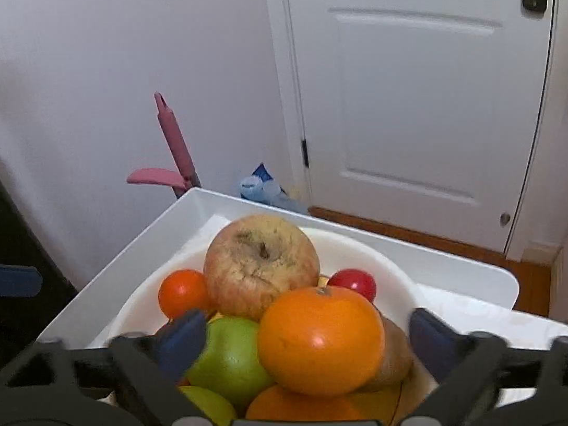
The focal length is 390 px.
Which is it for the large orange at (x=321, y=338) to reach the white oval fruit bowl at (x=399, y=295): farther from the camera, or closer to it?
=> farther
Is the large orange at (x=321, y=338) wider than what fits between fingers that open to 0.1 metres? Write 1 for yes and 0 for no.
=> 0
which way must the white oval fruit bowl at (x=399, y=295) travel sideways to end up centred in the photo?
=> left
